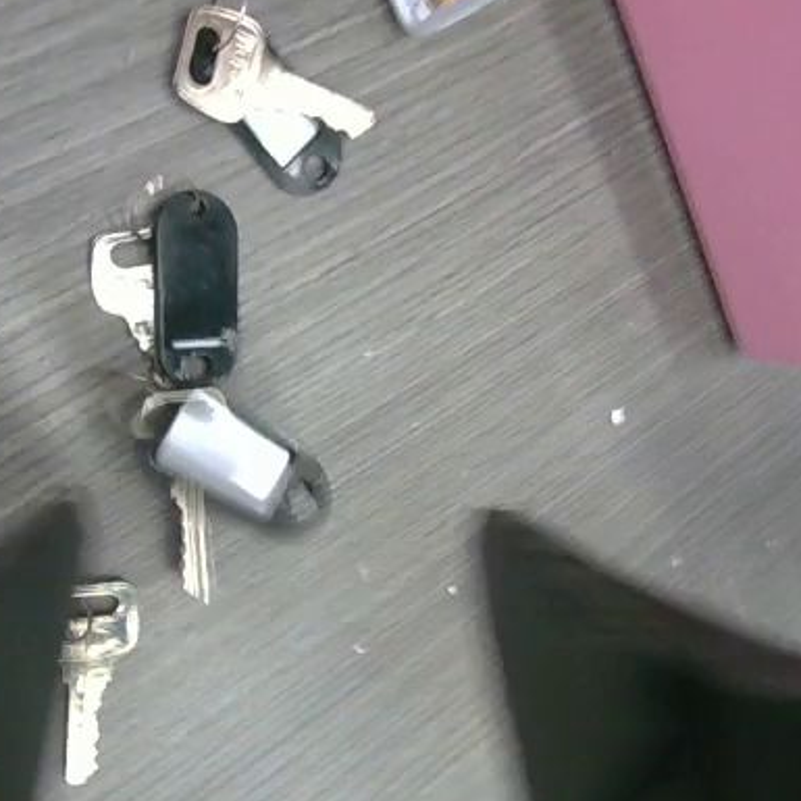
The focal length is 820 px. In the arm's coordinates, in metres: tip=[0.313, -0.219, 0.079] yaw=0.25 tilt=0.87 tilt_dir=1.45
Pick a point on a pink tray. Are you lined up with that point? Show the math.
Pink tray: at (799, 46)
Where the gripper would land if it went straight down: (199, 483)
Offset right in the image ≈ 0.146 m
Offset up in the image ≈ 0.109 m
Image right, in the arm's axes = (cos(yaw), sin(yaw)) = (cos(0.25), sin(0.25)) = (0.969, 0.247)
Image up, in the arm's axes = (-sin(yaw), cos(yaw)) = (-0.247, 0.969)
Move = offset right · image right + offset up · image up = 0.146 · (0.969, 0.247) + 0.109 · (-0.247, 0.969) = (0.115, 0.142) m
New position = tip + move = (0.313, -0.219) + (0.115, 0.142) = (0.428, -0.077) m
Distance to move = √(0.115² + 0.142²) = 0.183 m
Lined up (within 0.02 m)? 0.183 ≥ 0.02, so no
